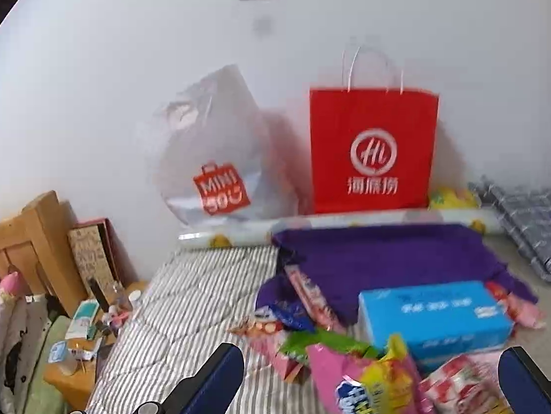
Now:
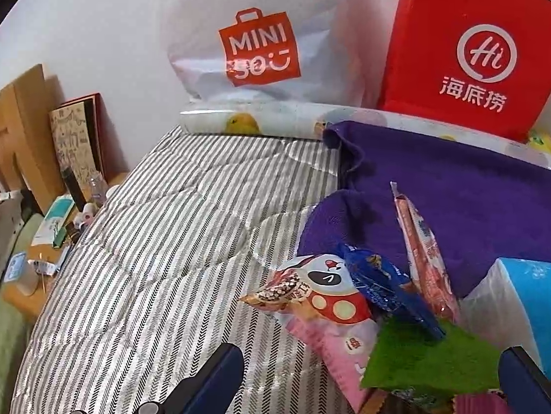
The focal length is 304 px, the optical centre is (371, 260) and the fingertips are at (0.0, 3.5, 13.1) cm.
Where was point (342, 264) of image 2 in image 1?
[269, 309]
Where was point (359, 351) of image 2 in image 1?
[280, 347]
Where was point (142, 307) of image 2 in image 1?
[175, 350]
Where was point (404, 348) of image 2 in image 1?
[296, 340]
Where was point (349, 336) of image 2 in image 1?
[276, 342]
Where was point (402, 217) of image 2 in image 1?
[295, 280]
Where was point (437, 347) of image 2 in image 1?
[309, 337]
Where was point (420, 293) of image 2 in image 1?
[309, 317]
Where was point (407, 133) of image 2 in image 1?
[325, 229]
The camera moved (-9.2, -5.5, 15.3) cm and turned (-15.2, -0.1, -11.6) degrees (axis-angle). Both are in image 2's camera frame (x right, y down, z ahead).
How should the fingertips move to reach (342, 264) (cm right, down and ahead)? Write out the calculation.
Same point in image 1: (269, 309)
Lens distortion: too large to triangulate
Depth by eye ≈ 15.4 cm
Right of the camera = (x - centre x) × depth / focal length = (342 - 371) × 15.4 / 304 = -1.5 cm
Down from the camera = (y - centre y) × depth / focal length = (264 - 260) × 15.4 / 304 = 0.2 cm
Offset = (right, down, depth) - fingertips = (-1.5, 0.2, 15.4) - (0.0, 3.5, 13.1) = (-1.5, -3.3, 2.3) cm
Is that point where the fingertips would close? no
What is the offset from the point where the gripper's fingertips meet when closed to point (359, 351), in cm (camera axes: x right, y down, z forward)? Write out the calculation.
Same point in image 1: (280, 347)
Lens distortion: small
Without the rotation = (280, 347) rotated by (15.2, 0.1, 11.6) degrees = (276, 245)
Shift in y = 245 - 351 = -106 px
Pixels from centre = 245 - 260 = -15 px
Depth = (focal length × move down - pixels from centre × move ahead) / shift = (304 × (-5.5) - (-15) × 15.3) / (-106) = (-1672 - (-229.5)) / (-106) = -1442.5 / (-106) = 13.6 cm
Right of the camera = (x - centre x) × depth / focal length = (359 - 371) × 13.6 / 304 = -0.5 cm
Down from the camera = (y - centre y) × depth / focal length = (351 - 260) × 13.6 / 304 = 4.1 cm
Offset = (right, down, depth) - fingertips = (-0.5, 4.1, 13.6) - (0.0, 3.5, 13.1) = (-0.5, 0.6, 0.5) cm
Is that point where the fingertips would close? yes
